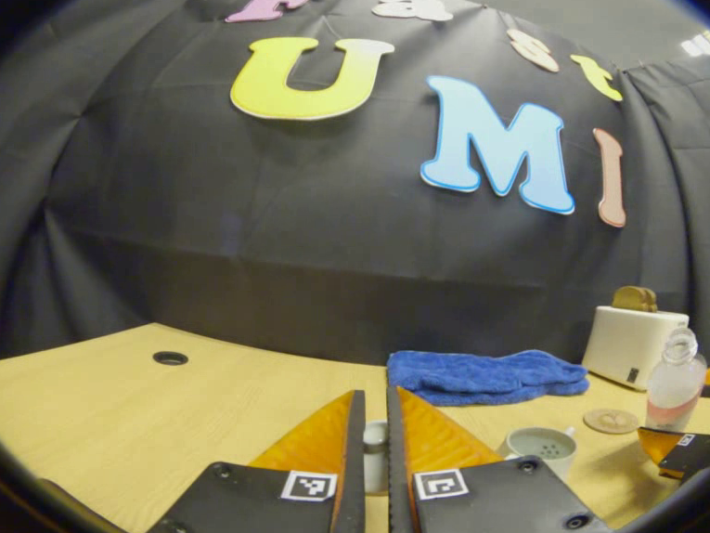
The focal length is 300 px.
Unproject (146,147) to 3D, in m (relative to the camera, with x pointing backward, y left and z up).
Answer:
(-0.492, 0.475, 0.299)

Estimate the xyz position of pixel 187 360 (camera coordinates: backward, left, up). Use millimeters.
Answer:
(-395, 269, -169)

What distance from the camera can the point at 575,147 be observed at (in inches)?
21.60

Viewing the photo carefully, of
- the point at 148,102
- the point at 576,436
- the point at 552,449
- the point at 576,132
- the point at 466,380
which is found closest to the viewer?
the point at 552,449

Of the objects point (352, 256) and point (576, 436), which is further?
point (352, 256)

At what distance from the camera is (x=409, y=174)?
1.762 ft

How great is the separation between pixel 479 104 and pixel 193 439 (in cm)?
82.7

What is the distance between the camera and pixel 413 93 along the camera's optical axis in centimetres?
54.3

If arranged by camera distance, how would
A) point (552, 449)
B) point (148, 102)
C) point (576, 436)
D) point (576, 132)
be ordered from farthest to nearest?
point (576, 132)
point (148, 102)
point (576, 436)
point (552, 449)

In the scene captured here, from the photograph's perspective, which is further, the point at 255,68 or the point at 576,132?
the point at 576,132

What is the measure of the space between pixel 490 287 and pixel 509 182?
25.7 centimetres

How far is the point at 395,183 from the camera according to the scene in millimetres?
536

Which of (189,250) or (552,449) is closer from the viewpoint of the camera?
(552,449)

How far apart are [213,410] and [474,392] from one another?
1.154 ft

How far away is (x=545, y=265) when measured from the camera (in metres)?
0.54

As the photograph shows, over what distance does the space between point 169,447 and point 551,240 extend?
746 mm

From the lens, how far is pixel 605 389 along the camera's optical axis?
368 millimetres

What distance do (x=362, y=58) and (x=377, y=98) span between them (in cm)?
15.7

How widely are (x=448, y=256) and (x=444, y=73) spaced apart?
50.8 cm

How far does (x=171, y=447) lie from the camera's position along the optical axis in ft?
0.60

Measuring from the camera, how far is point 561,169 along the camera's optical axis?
21.40 inches

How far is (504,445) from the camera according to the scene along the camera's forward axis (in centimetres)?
16.7

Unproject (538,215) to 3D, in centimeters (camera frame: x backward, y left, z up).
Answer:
(-54.3, -39.6, 12.4)
